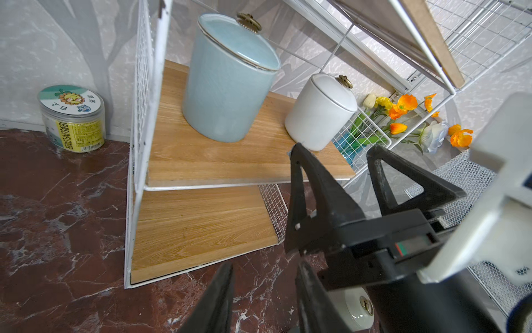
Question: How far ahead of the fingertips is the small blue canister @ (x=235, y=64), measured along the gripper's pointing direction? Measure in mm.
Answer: 104 millimetres

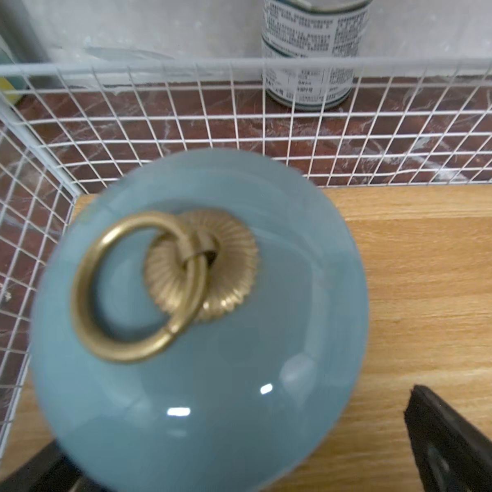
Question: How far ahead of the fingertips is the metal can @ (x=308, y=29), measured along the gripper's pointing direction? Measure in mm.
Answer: 141 millimetres

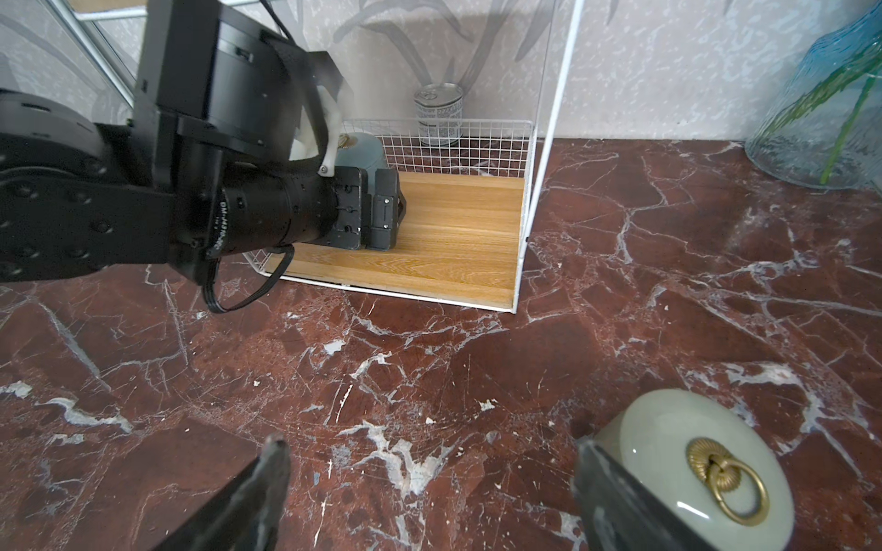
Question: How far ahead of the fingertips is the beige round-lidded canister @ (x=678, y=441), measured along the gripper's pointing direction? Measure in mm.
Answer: 46 millimetres

